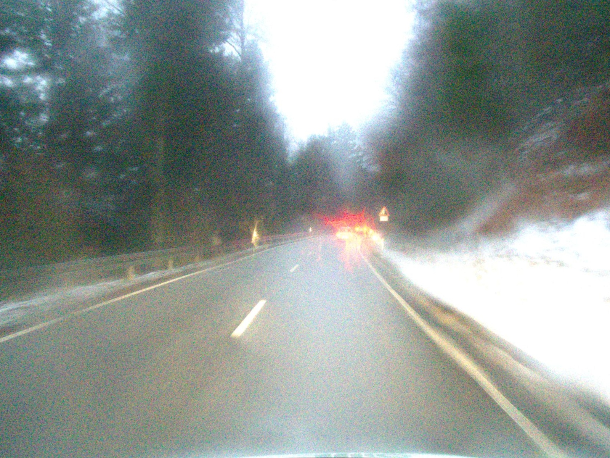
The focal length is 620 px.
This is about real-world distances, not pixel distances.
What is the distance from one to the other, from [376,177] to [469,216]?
2452 cm

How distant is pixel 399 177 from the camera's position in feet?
148

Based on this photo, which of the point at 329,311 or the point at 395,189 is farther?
the point at 395,189

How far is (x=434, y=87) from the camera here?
2602 cm

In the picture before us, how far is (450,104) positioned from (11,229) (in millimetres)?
18076

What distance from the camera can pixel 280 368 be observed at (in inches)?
267

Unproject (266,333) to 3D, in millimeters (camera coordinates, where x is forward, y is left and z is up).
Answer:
(8771, 540, -1413)

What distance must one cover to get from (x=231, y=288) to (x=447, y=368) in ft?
28.5

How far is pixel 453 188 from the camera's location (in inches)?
1128

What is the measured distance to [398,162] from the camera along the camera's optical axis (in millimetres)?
44938

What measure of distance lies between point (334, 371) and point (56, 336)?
4.08 m

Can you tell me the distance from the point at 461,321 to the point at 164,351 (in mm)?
4959

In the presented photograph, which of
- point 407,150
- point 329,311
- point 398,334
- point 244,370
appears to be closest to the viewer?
point 244,370

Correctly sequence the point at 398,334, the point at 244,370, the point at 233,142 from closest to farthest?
the point at 244,370
the point at 398,334
the point at 233,142

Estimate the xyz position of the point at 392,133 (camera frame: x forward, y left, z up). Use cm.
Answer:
(5340, -760, 796)

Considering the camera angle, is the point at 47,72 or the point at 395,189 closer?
the point at 47,72

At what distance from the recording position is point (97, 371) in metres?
6.46

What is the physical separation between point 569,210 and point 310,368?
27.1 ft

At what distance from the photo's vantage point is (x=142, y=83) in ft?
92.7

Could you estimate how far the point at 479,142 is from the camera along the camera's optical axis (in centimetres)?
2647

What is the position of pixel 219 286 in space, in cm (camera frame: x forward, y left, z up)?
(1543, 213, -135)

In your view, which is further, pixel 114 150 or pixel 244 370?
pixel 114 150

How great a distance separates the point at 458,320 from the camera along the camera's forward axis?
10226 mm
